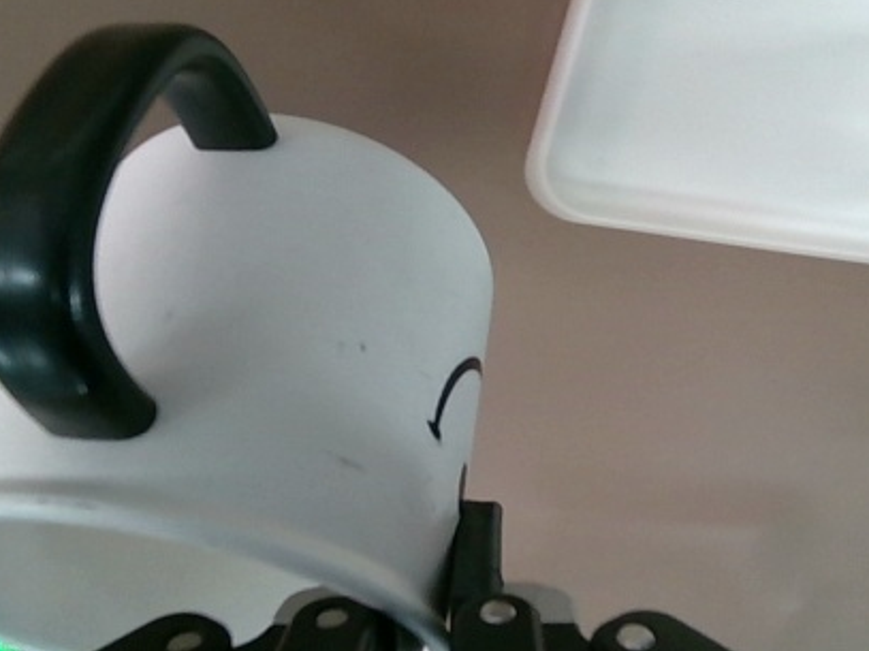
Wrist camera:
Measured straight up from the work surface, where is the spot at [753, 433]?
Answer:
0.000 m
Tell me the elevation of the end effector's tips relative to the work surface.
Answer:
0.247 m
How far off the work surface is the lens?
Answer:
0.337 m
